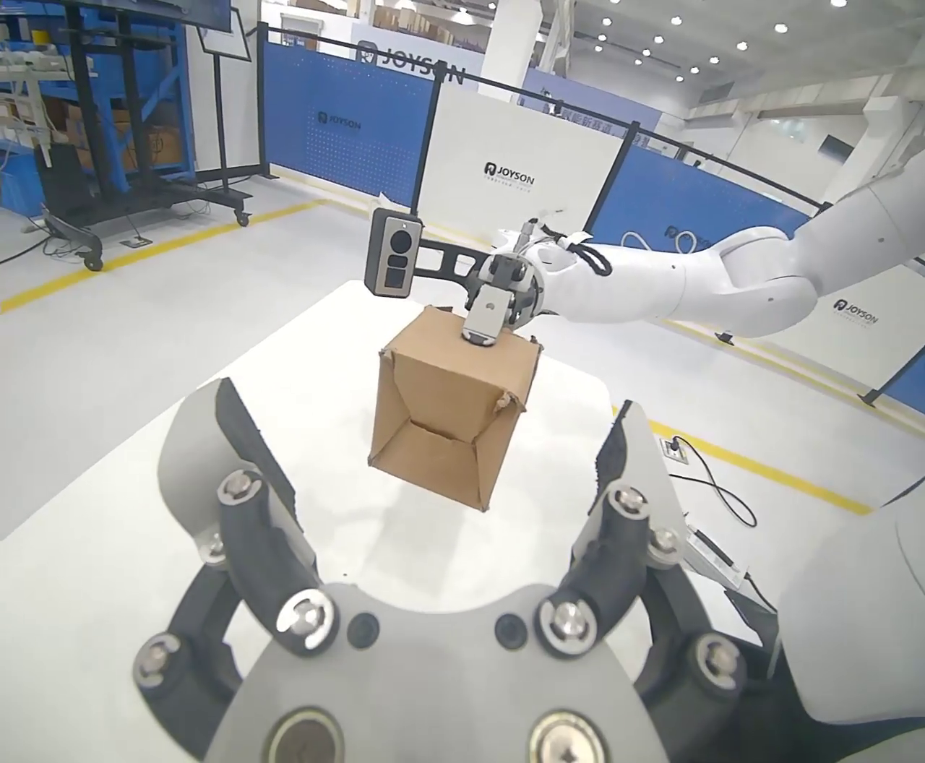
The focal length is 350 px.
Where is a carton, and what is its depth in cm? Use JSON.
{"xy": [448, 405], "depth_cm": 18.0}
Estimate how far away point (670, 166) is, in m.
2.357
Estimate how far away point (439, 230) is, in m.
3.027
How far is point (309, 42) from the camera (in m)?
2.606
